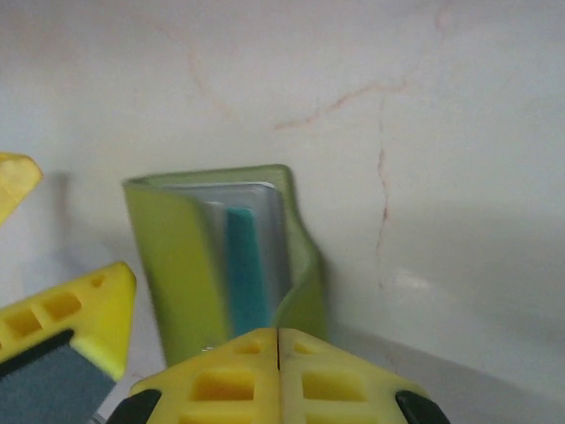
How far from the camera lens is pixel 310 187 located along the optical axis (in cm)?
12.2

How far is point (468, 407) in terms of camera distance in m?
0.111

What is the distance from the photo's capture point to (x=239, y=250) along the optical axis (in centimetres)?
13.5

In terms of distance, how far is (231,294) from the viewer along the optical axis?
141mm

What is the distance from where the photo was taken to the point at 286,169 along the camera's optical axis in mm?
125

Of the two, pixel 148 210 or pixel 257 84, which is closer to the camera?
pixel 257 84

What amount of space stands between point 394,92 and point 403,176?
0.87 inches

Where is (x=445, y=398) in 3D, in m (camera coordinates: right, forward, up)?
(0.049, 0.114, -0.056)

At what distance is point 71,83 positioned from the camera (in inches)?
7.34

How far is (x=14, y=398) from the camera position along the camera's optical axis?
10.5 cm

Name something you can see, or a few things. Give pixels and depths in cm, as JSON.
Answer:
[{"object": "teal card", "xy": [247, 287], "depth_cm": 13.6}]

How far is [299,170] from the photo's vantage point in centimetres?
12.3

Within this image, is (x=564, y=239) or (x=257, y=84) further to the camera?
(x=257, y=84)

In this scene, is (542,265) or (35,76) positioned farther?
(35,76)

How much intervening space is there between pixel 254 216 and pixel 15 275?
295 mm

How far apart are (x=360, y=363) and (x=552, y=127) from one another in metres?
0.064

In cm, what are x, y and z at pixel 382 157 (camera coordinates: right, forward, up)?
(2.8, 10.6, 1.5)
